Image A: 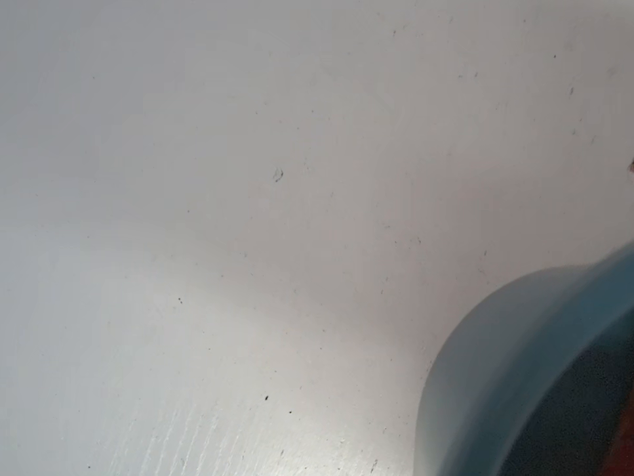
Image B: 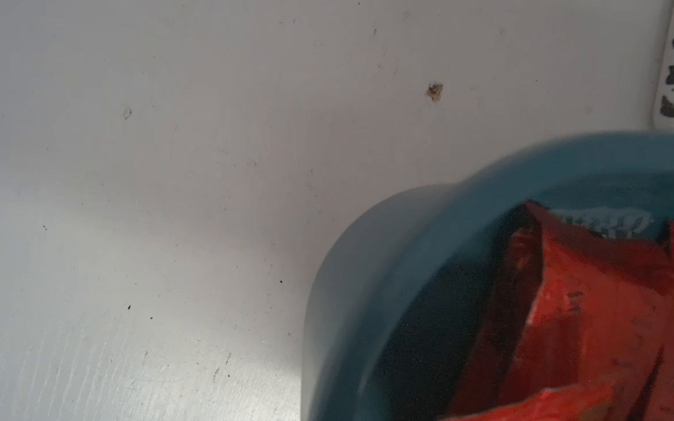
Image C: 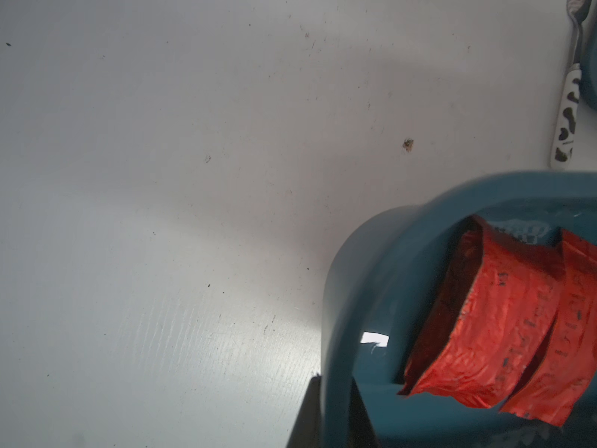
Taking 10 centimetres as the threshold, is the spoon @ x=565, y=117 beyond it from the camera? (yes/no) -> Yes
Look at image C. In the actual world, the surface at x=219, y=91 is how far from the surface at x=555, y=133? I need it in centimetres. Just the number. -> 29.9
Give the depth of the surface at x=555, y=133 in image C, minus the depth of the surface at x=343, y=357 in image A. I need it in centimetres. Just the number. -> 3.0
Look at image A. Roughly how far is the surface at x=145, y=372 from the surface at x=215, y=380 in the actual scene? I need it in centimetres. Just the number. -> 3.0
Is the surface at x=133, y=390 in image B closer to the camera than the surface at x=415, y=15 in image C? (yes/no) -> Yes
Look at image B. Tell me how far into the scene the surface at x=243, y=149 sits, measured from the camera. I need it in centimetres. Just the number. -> 20.0
